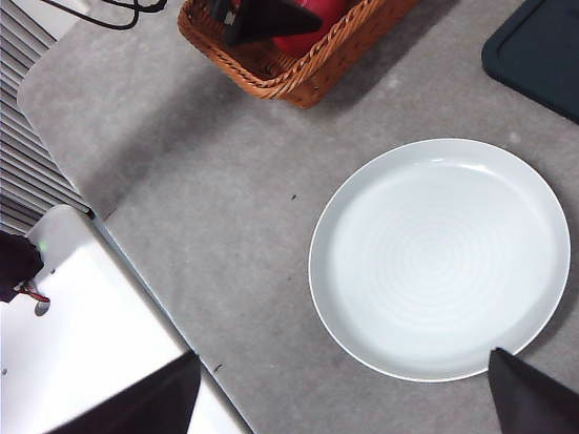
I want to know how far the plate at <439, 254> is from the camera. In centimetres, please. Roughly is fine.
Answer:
Roughly 35 centimetres from the viewpoint.
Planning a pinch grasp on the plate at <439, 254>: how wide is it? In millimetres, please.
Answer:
183 millimetres or so.
